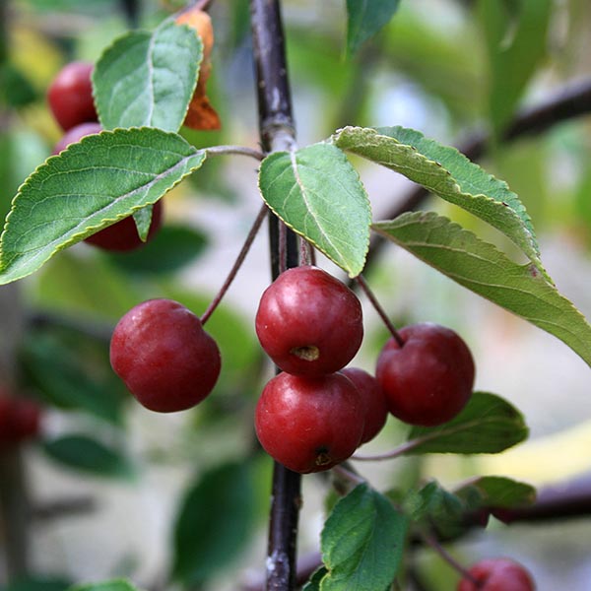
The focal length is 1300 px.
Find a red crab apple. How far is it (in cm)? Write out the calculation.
Pixel: (164, 356)
Edges: (130, 310), (199, 401)
Span in the image = √((199 - 130)² + (401 - 310)²) = 114 px
True span ≈ 2.6 cm
Depth = focal length × true span / span in the image = 1300 × 2.6 / 114 = 29.6 cm
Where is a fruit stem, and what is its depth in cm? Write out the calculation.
Pixel: (236, 264)
Edges: (203, 324), (266, 206)
Span in the image = √((266 - 203)² + (324 - 206)²) = 134 px
True span ≈ 3.0 cm
Depth = focal length × true span / span in the image = 1300 × 3.0 / 134 = 29.1 cm
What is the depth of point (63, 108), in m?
0.349
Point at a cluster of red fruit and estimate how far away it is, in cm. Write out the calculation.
Pixel: (308, 369)
Edges: (110, 349), (471, 387)
Span in the image = √((471 - 110)² + (387 - 349)²) = 363 px
True span ≈ 8.0 cm
Depth = focal length × true span / span in the image = 1300 × 8.0 / 363 = 28.7 cm
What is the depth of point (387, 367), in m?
0.318
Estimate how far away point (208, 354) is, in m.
0.301
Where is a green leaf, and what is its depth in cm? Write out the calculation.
Pixel: (445, 178)
Edges: (347, 127), (534, 233)
Span in the image = √((534 - 347)² + (233 - 127)²) = 215 px
True span ≈ 4.5 cm
Depth = focal length × true span / span in the image = 1300 × 4.5 / 215 = 27.2 cm
